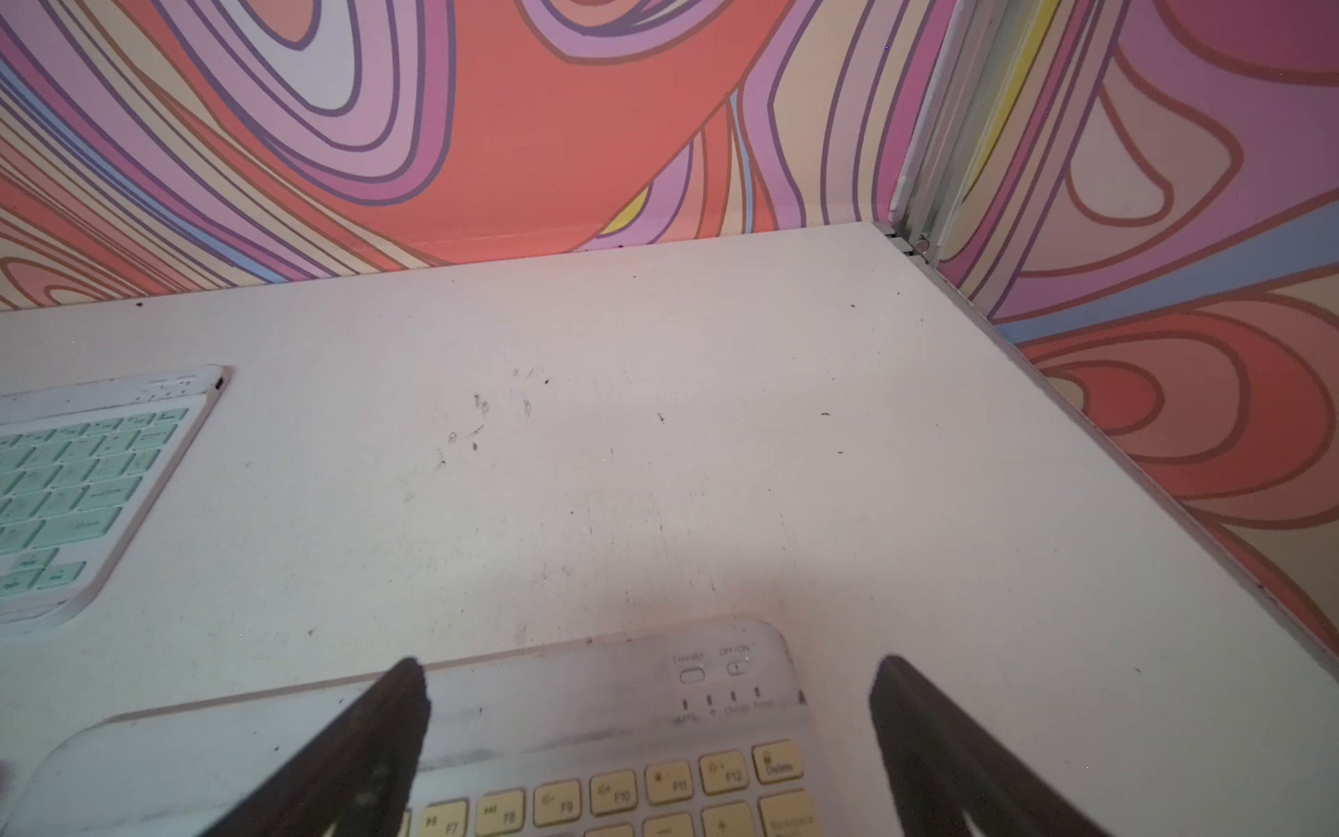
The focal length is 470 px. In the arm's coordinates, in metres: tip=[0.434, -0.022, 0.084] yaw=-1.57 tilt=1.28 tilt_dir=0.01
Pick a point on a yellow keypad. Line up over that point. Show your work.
Yellow keypad: pixel (667, 777)
Going straight down, the gripper lands at: (654, 775)
Error right in the picture: about 0.004 m
Error up in the picture: about -0.001 m
Picture right, in the arm's axes = (cos(yaw), sin(yaw)) = (cos(-1.57), sin(-1.57)) = (0.001, -1.000)
Picture up, in the arm's axes = (-sin(yaw), cos(yaw)) = (1.000, 0.001)
Move = error right * picture right + error up * picture up = 0.004 * (0.001, -1.000) + (-0.001) * (1.000, 0.001) = (-0.001, -0.004) m
Goal = tip + move = (0.434, -0.022) + (-0.001, -0.004) = (0.433, -0.026) m
Distance to move = sqrt((-0.001)^2 + (-0.004)^2) = 0.004 m
Lined up before moving (within 0.02 m)? 0.004 < 0.02, so yes
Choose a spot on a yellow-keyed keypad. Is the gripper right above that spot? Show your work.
Yellow-keyed keypad: pixel (611, 786)
Going straight down, the gripper lands at: (654, 775)
Error right in the picture: about -0.013 m
Error up in the picture: about -0.003 m
Picture right, in the arm's axes = (cos(yaw), sin(yaw)) = (cos(-1.57), sin(-1.57)) = (0.001, -1.000)
Picture up, in the arm's axes = (-sin(yaw), cos(yaw)) = (1.000, 0.001)
Move = error right * picture right + error up * picture up = -0.013 * (0.001, -1.000) + (-0.003) * (1.000, 0.001) = (-0.003, 0.013) m
Goal = tip + move = (0.434, -0.022) + (-0.003, 0.013) = (0.431, -0.009) m
Distance to move = sqrt((-0.003)^2 + 0.013^2) = 0.013 m
Lined up (within 0.02 m)? 0.013 < 0.02, so yes
